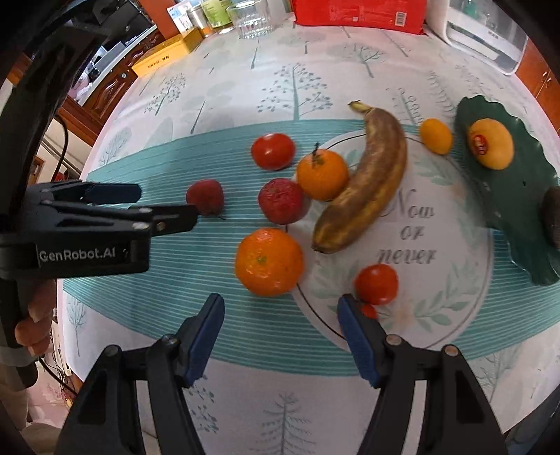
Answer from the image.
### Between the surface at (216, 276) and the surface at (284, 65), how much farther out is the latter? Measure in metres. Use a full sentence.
Relative to the camera, the surface at (284, 65) is deeper than the surface at (216, 276) by 0.058 m.

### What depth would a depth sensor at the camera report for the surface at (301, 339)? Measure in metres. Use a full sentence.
The picture puts the surface at (301, 339) at a depth of 0.146 m.

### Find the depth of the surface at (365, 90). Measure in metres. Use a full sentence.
The distance from the camera to the surface at (365, 90) is 0.192 m.

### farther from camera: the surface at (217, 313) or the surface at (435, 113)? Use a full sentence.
Comparing how far the surface at (217, 313) and the surface at (435, 113) are from the camera, the farther is the surface at (435, 113).

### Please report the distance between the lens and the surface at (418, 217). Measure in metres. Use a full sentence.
The picture puts the surface at (418, 217) at a depth of 0.149 m.

